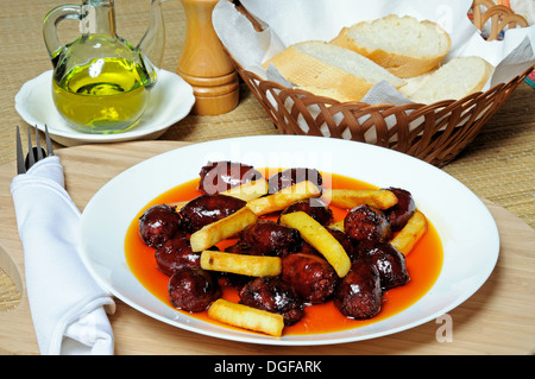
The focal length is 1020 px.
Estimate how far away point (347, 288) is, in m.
0.62
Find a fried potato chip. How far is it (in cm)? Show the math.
Position in the image: (241, 264)
Endpoints: (201, 259), (281, 267)
Size in the image = √((281 − 201)² + (267 − 259)²) = 80 px
Real size ≈ 4.9 cm
Distance from the camera = focal length × real size / size in the image = 1020 × 4.9 / 80 = 62.5 cm
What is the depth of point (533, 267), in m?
0.69
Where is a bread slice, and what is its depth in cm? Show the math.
Position in the image: (331, 69)
Endpoints: (266, 61), (404, 83)
Size in the image = √((404 − 266)² + (83 − 61)²) = 140 px
Real size ≈ 12.1 cm
Distance from the camera = focal length × real size / size in the image = 1020 × 12.1 / 140 = 88.2 cm
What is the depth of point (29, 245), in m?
0.68
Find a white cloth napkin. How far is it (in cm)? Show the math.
Position in the image: (58, 267)
Endpoints: (32, 168), (82, 353)
Size in the image = √((82 − 32)² + (353 − 168)²) = 192 px
Real size ≈ 12.3 cm
Distance from the camera = focal length × real size / size in the image = 1020 × 12.3 / 192 = 65.3 cm
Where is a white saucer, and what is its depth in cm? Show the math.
Position in the image: (149, 125)
Endpoints: (20, 113), (192, 106)
Size in the image = √((192 − 20)² + (113 − 106)²) = 172 px
Real size ≈ 15.5 cm
Distance from the camera = focal length × real size / size in the image = 1020 × 15.5 / 172 = 91.9 cm
